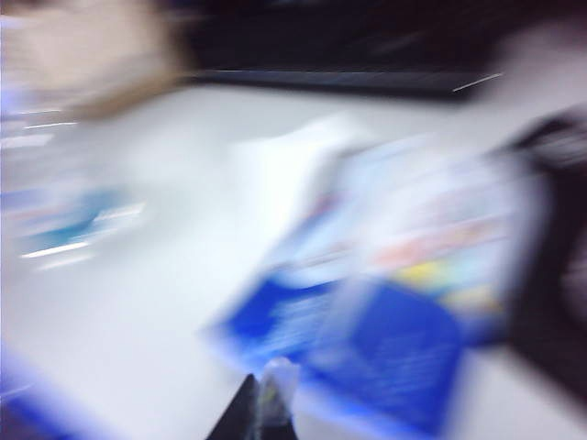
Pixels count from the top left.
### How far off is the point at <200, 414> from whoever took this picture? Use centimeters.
Maybe 20.8 centimeters.

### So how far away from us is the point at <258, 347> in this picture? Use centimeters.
Its depth is about 17.1 centimeters.

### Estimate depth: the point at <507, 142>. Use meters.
It's roughly 0.318 meters from the lens.

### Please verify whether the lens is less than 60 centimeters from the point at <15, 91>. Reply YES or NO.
YES

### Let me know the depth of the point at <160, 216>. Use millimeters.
It's about 337 millimeters away.

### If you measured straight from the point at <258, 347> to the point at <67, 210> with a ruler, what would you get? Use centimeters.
Best guess: 21.4 centimeters.

